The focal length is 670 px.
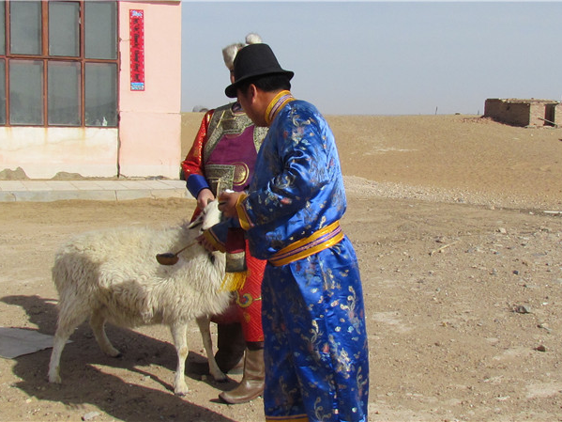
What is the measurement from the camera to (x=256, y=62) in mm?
2770

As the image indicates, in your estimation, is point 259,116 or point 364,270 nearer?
point 259,116

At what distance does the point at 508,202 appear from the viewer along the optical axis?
15.0m

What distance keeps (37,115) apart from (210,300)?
1164 centimetres

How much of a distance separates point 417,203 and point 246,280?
910 cm

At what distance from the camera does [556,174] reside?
19.2 m

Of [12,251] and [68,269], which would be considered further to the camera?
[12,251]

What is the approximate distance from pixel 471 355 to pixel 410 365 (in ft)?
1.64

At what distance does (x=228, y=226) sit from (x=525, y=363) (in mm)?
2703

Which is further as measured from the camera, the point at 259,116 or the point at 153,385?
the point at 153,385

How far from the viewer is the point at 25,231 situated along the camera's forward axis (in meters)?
9.27

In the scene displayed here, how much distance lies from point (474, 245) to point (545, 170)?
13.5 metres

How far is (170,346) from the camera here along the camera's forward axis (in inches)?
204

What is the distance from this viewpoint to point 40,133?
1429cm

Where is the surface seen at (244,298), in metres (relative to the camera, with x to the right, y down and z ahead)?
(-0.22, 0.53, 4.09)

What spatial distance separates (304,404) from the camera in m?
2.79

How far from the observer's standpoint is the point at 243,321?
4.10 meters

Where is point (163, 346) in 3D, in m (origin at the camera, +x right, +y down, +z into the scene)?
(-0.89, 1.03, 5.16)

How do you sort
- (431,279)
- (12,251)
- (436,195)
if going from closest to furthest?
(431,279) < (12,251) < (436,195)

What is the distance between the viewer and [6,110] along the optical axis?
14.3m

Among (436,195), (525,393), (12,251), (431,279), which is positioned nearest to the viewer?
(525,393)

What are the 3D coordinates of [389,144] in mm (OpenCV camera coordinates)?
(4260, -2608, 26086)

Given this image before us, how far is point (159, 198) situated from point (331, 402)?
1041 centimetres
